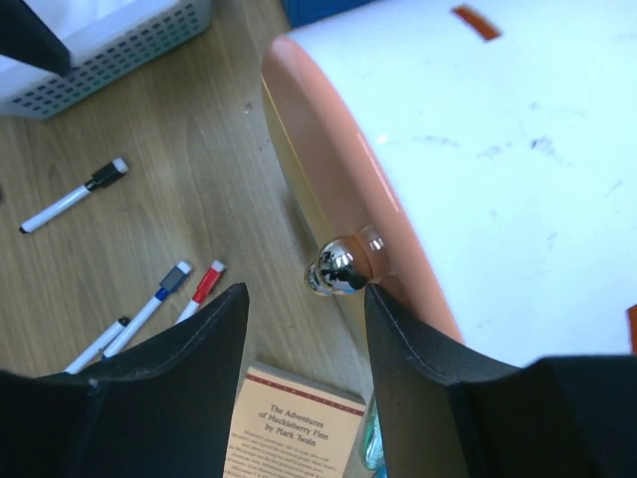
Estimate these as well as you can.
[request] Depth of the point at (495, 243) from the viewer? Give it in mm. Tell me briefly.
[reply] Maybe 112 millimeters.
[request] Are the camera and the chrome knob at (338, 270) more than 290 millimeters apart? Write 1 for yes and 0 for no.
[reply] 0
[request] Am I right that the point at (545, 189) is closer to the camera than the point at (266, 457), or not? Write 1 for yes and 0 for no.
[reply] 1
[request] Camera-to-point at (31, 260) range? Give it in mm. Tell me briefly.
[reply] Its depth is about 357 millimeters.
[request] Camera-to-point at (228, 74) range? Give it in mm. Tell me briefly.
[reply] Depth: 381 millimeters.
[request] How far into the scene is the point at (472, 226), counting from the camera? Give it in mm. Tell me briefly.
[reply] Maybe 111 millimeters.
